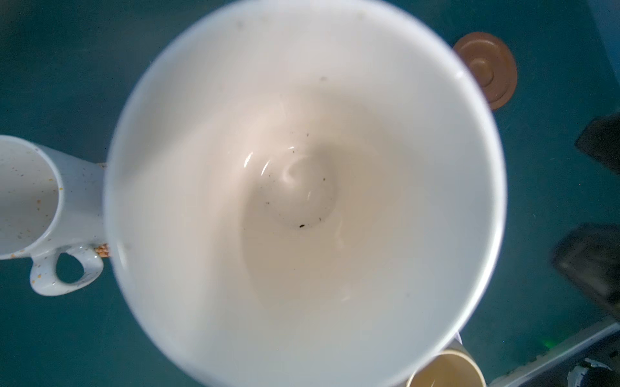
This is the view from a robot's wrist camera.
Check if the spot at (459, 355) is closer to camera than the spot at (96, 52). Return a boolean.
true

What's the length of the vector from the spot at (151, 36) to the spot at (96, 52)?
69 mm

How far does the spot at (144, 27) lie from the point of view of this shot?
280 mm

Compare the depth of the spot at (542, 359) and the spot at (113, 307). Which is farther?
the spot at (542, 359)

